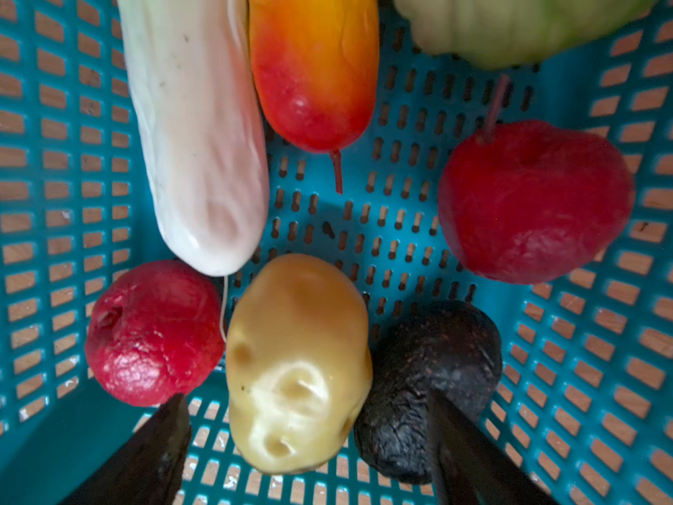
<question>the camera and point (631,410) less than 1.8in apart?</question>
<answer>No.</answer>
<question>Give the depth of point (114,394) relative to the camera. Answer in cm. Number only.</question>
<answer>11.0</answer>
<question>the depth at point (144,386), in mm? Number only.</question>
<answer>108</answer>
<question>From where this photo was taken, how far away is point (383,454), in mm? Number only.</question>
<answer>131</answer>
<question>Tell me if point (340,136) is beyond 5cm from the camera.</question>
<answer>Yes.</answer>
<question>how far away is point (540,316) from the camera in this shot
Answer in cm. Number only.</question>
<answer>14.4</answer>
